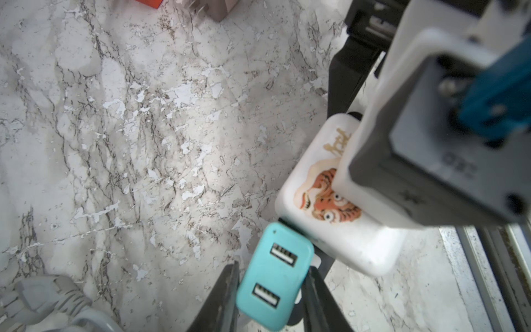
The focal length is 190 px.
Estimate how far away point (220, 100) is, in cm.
19.7
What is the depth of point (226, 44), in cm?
20.9
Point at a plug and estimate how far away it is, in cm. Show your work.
Location: (279, 265)
Edge pixels: (248, 265), (300, 287)
Size in pixels = √((300 − 248)² + (287 − 265)²) = 56 px
Real size ≈ 2.4 cm
Distance = focal length × real size ÷ size in pixels = 190 × 2.4 ÷ 56 = 8.1 cm
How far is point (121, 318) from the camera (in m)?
0.162
